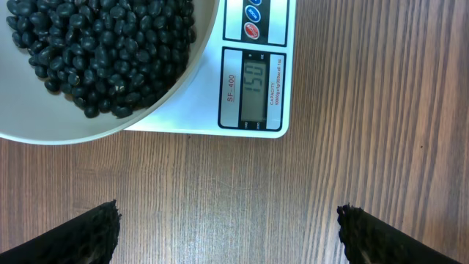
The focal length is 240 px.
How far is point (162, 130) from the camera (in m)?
0.196
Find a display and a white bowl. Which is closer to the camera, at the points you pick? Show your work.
Display: at (253, 108), depth ≈ 20.2 cm
White bowl: at (42, 120), depth ≈ 14.5 cm
Compare the depths: 14.5 < 20.2
Answer: white bowl
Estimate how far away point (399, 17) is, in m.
0.221
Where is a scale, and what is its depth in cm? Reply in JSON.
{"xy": [233, 102], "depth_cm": 19.9}
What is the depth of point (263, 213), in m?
0.223
